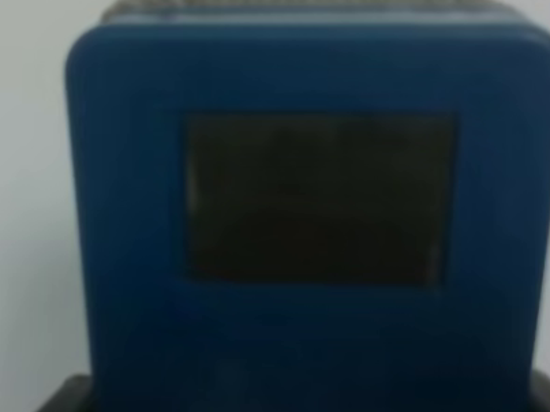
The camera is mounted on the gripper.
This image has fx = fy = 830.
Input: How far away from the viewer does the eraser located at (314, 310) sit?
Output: About 0.096 m from the camera.
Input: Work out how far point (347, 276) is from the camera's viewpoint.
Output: Around 0.095 m.
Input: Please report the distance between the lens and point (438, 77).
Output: Looks like 0.089 m.
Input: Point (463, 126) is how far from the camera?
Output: Roughly 0.091 m.
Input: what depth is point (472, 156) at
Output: I'd say 0.092 m.
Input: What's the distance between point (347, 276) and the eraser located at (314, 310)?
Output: Roughly 0.006 m.
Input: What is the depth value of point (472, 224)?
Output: It's 0.094 m away.
